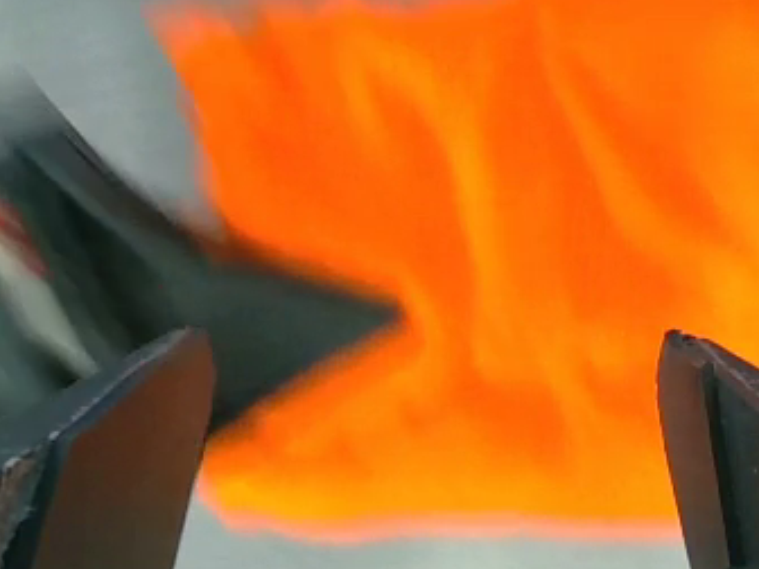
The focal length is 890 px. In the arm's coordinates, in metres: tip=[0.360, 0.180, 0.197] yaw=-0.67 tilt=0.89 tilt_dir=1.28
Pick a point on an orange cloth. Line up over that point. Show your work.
Orange cloth: pixel (570, 152)
Going straight down, the gripper lands at: (649, 273)
Error right in the picture ≈ -0.029 m
Error up in the picture ≈ 0.042 m
Picture right, in the arm's axes = (cos(yaw), sin(yaw)) = (cos(-0.67), sin(-0.67)) = (0.784, -0.621)
Picture up, in the arm's axes = (-sin(yaw), cos(yaw)) = (0.621, 0.784)
Move = error right × picture right + error up × picture up = -0.029 × (0.784, -0.621) + 0.042 × (0.621, 0.784) = (0.003, 0.051) m
Goal = tip + move = (0.360, 0.180) + (0.003, 0.051) = (0.363, 0.231) m
Distance to move = √(0.003² + 0.051²) = 0.051 m
Lined up to begin with (within 0.02 m)? 0.051 ≥ 0.02, so no
